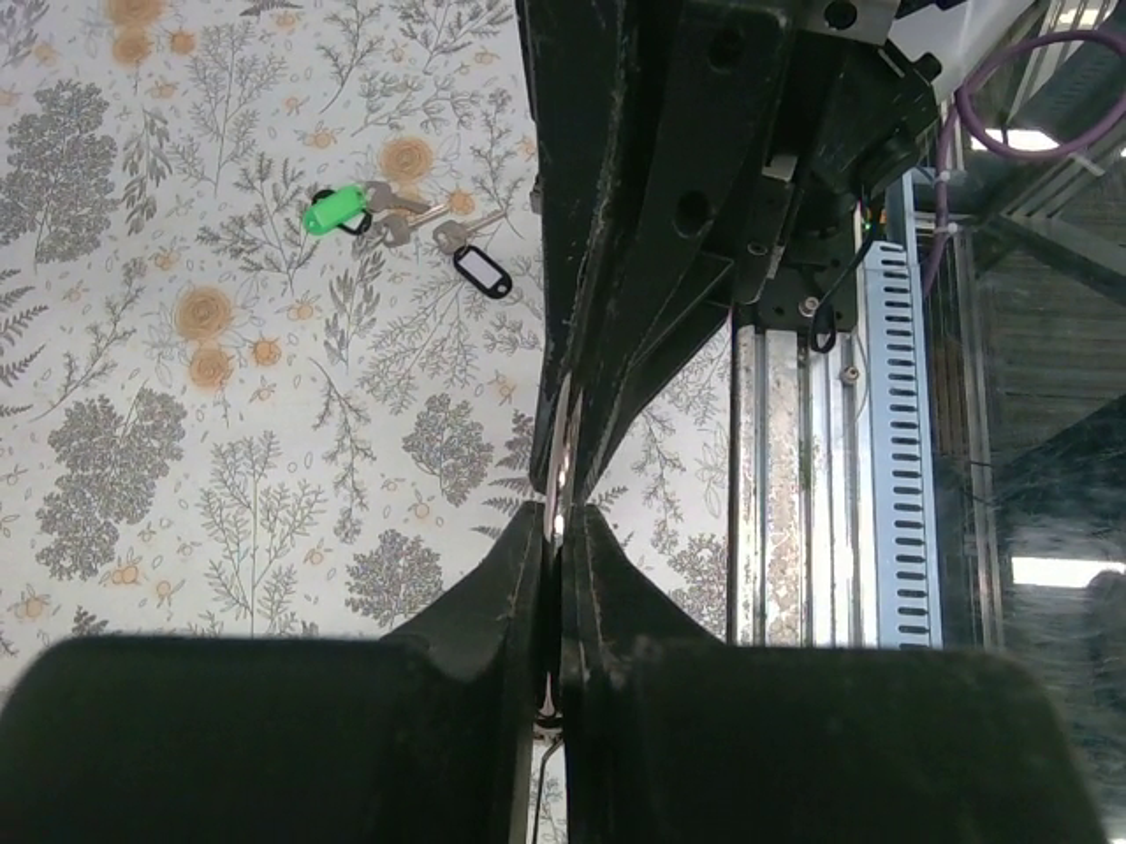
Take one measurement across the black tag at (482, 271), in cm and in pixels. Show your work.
Actual size ≈ 4.6 cm
Edge pixels: (458, 252), (507, 292)
Size in the image = √((507 - 458)² + (292 - 252)²) = 63 px
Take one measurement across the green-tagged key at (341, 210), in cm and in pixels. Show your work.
Actual size ≈ 4.2 cm
Edge pixels: (306, 212), (366, 209)
Size in the image = √((366 - 306)² + (212 - 209)²) = 60 px
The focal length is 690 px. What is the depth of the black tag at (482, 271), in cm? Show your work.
Depth = focal length · actual size / size in the image = 690 · 4.6 / 63 = 50.4 cm
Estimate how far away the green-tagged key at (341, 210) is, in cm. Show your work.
Depth = focal length · actual size / size in the image = 690 · 4.2 / 60 = 48.3 cm
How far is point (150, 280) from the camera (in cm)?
47.7
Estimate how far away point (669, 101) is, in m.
0.13
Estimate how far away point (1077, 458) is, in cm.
45.4
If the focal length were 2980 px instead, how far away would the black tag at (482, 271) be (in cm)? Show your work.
Depth = focal length · actual size / size in the image = 2980 · 4.6 / 63 = 217.6 cm
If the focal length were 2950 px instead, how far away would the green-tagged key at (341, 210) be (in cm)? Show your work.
Depth = focal length · actual size / size in the image = 2950 · 4.2 / 60 = 206.5 cm
